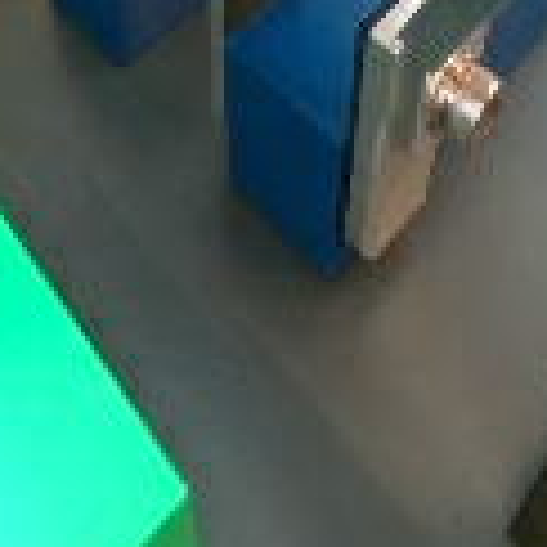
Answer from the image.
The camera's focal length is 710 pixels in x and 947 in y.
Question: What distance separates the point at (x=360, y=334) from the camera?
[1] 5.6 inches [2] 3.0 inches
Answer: 1

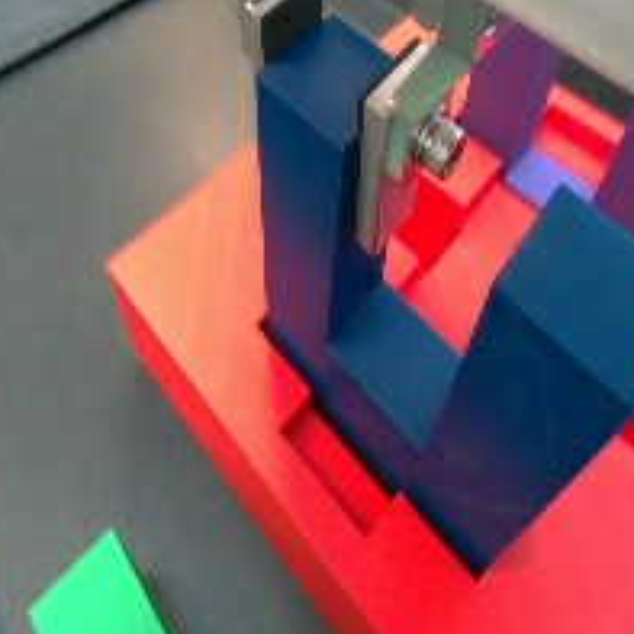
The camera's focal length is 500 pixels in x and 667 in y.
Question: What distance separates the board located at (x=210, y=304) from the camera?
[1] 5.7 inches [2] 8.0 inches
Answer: 2

